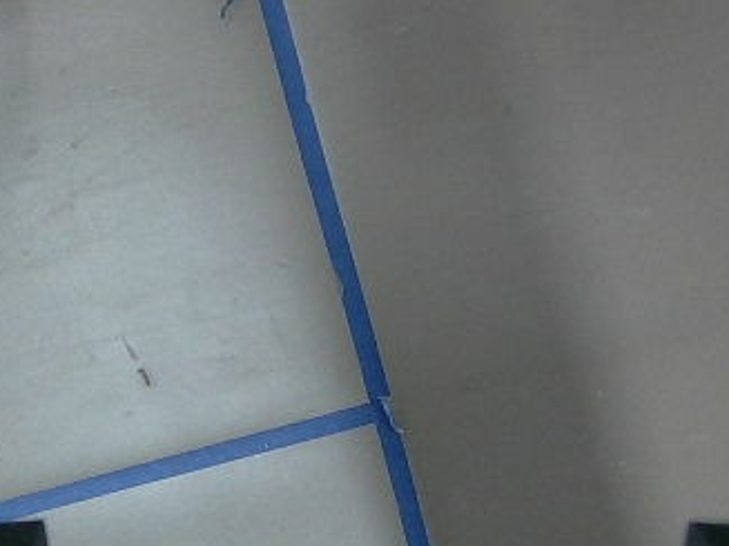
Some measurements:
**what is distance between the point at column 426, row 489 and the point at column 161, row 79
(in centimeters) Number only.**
22.0

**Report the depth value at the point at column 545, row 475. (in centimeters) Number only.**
48.5

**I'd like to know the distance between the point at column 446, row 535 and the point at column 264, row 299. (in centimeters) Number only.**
13.9

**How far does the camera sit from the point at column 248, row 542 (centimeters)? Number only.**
48.0

